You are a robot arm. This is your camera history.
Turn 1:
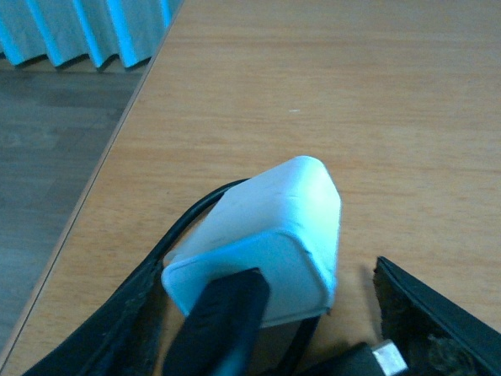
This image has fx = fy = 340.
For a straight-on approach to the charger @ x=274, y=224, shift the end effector 0.1 centimeters to the right and 2.7 centimeters up.
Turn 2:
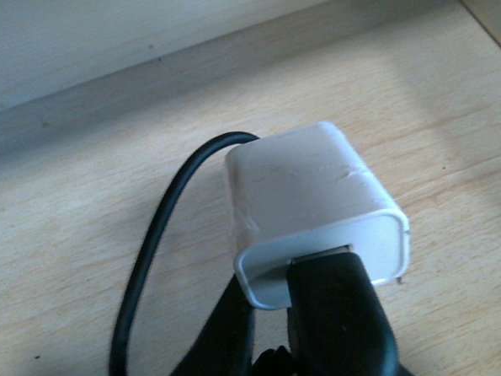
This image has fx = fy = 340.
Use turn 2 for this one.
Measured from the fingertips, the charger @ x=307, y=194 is 3.4 centimeters away.
